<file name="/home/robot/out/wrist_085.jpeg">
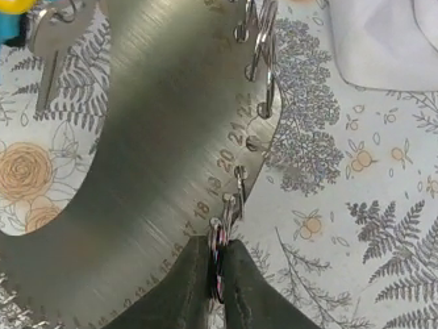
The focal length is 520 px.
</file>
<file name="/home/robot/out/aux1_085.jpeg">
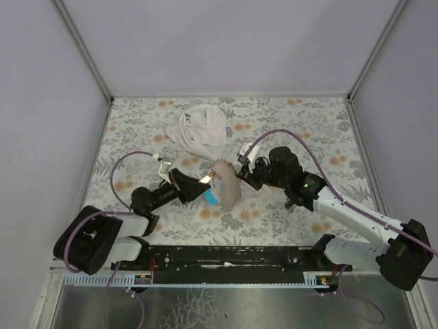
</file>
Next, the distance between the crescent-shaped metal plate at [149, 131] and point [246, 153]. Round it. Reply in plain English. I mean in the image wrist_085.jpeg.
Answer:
The straight-line distance between the crescent-shaped metal plate at [149, 131] and point [246, 153] is 3 cm.
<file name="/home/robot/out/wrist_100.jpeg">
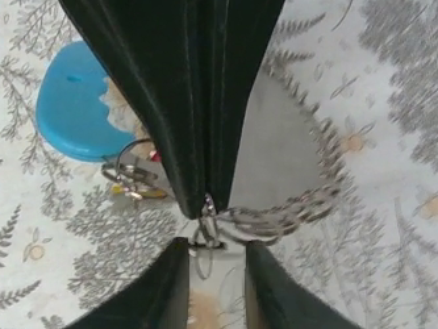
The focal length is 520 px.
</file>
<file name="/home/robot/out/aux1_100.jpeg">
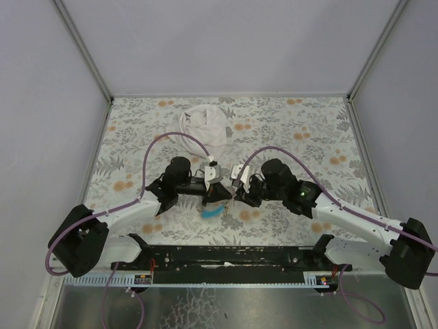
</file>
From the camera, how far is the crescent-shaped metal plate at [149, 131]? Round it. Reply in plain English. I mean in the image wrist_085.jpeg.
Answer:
The distance from the camera to the crescent-shaped metal plate at [149, 131] comes out to 16 cm.
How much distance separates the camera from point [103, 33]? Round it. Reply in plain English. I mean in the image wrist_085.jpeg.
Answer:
From where the picture was taken, point [103, 33] is about 36 cm away.
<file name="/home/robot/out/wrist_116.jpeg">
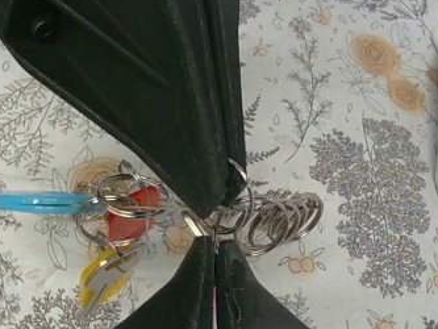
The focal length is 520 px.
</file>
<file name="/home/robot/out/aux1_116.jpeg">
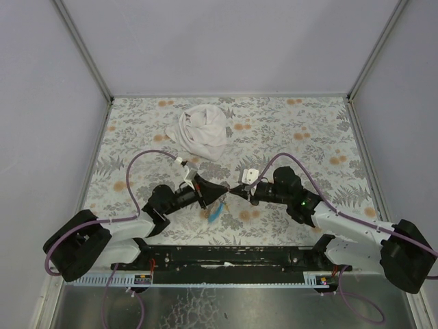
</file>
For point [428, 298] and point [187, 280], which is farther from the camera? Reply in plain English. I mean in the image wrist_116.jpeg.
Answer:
In terms of distance to the camera, between point [428, 298] and point [187, 280] the larger belongs to point [428, 298].
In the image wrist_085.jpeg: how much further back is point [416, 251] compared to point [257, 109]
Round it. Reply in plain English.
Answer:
The extra depth of point [416, 251] over point [257, 109] is 19 cm.
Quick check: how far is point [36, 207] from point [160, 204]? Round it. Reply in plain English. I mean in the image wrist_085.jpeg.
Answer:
In the real scene, point [36, 207] and point [160, 204] are separated by 19 cm, point to point.
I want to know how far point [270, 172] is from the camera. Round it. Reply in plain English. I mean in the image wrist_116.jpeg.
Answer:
Seen from the camera, point [270, 172] lies at a depth of 34 cm.
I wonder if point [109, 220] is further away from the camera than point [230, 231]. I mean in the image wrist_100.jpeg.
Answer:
yes
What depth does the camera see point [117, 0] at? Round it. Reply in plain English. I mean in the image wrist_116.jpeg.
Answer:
The distance between the lens and point [117, 0] is 13 cm.
